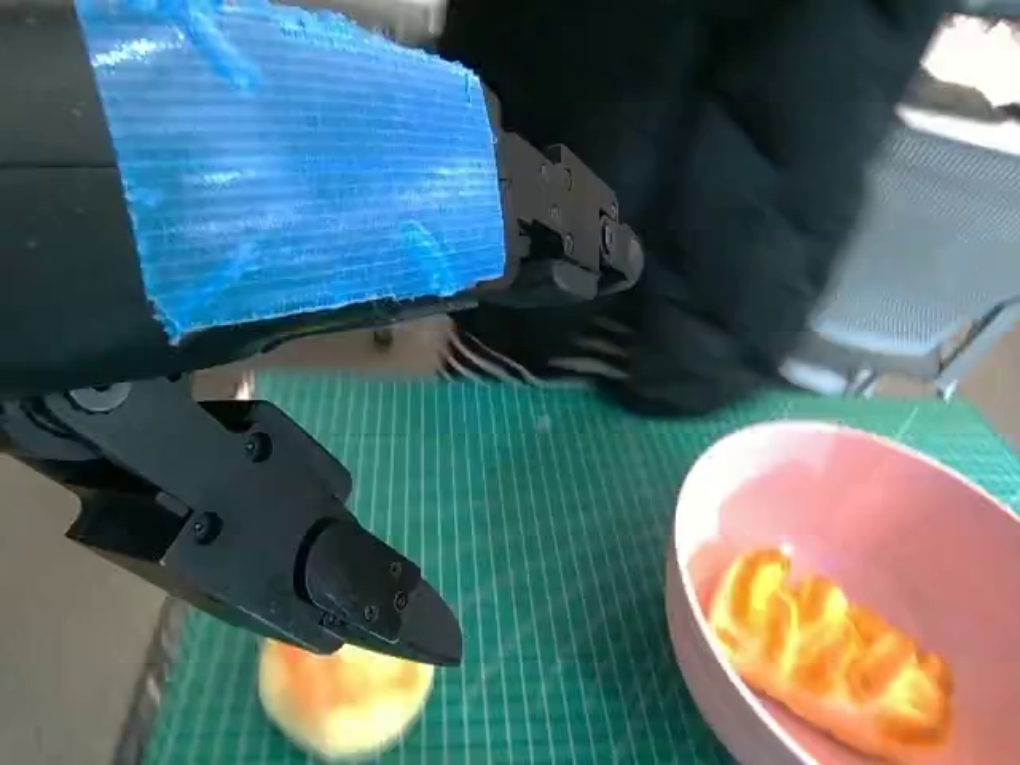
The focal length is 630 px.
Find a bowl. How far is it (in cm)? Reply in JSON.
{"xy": [957, 528], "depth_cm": 31.6}
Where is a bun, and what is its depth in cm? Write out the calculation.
Location: (343, 702)
Edges: (259, 698), (423, 708)
Size in the image = √((423 − 259)² + (708 − 698)²) = 164 px
Physical size ≈ 7.0 cm
Distance from the camera = focal length × physical size ÷ size in the image = 630 × 7.0 ÷ 164 = 26.9 cm
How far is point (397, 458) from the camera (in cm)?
38.9
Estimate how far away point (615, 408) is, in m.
0.451
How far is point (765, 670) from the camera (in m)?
0.280
